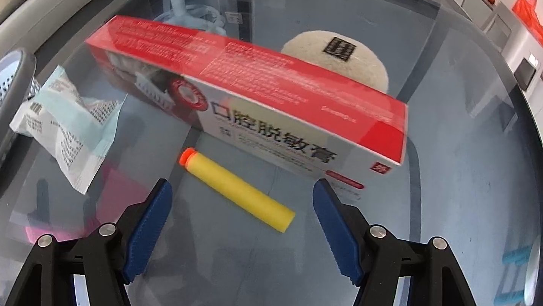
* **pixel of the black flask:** Black flask not found
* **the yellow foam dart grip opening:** 1.3 cm
